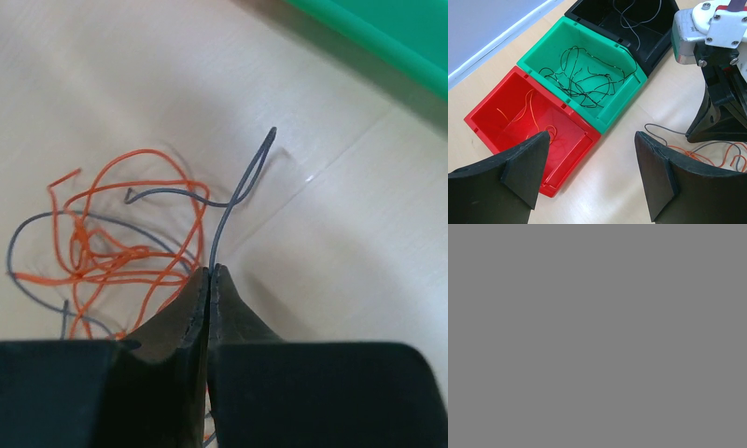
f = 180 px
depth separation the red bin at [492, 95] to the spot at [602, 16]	9.4cm.
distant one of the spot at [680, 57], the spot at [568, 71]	The spot at [568, 71].
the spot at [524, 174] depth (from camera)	10.2cm.
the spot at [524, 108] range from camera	35.3cm.
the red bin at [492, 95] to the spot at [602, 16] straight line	26.9cm.
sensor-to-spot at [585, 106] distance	33.2cm.
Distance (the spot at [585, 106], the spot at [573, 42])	13.0cm.
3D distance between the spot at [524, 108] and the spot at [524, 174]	27.5cm.
